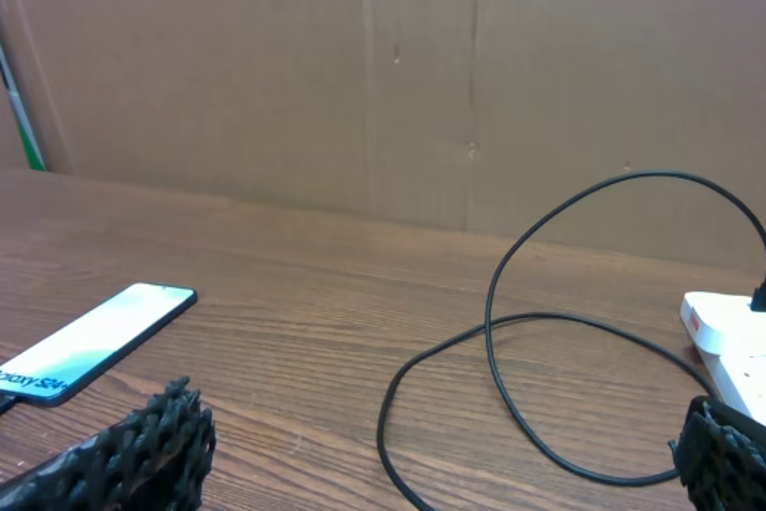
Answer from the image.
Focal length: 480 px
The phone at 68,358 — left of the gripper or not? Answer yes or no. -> yes
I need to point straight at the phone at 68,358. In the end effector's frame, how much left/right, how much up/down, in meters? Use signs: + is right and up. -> (-0.308, -0.169)
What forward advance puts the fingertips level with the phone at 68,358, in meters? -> 0.231
